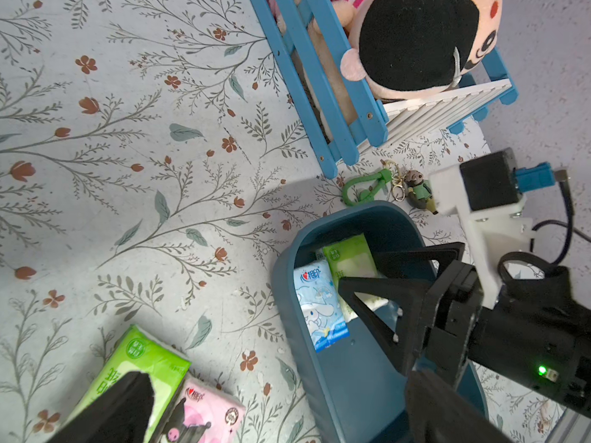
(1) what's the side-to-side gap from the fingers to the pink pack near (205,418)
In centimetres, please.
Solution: Roughly 5.9 centimetres to the left for the pink pack near (205,418).
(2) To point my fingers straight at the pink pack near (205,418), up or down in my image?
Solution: In the picture, down.
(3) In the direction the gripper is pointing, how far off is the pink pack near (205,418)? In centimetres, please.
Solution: About 6.5 centimetres, forward only.
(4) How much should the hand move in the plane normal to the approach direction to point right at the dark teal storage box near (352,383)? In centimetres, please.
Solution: The alignment correction needed for the dark teal storage box near (352,383) in the end effector's frame is 6.9 centimetres to the right and 18.3 centimetres down.
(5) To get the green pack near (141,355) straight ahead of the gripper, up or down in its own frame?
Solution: For pointing at the green pack near (141,355), the required vertical shift in the gripper's frame is down.
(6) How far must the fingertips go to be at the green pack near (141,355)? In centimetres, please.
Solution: Estimated at 15.4 centimetres.
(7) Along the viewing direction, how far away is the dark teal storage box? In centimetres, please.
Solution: The camera is 29.5 centimetres from the dark teal storage box.
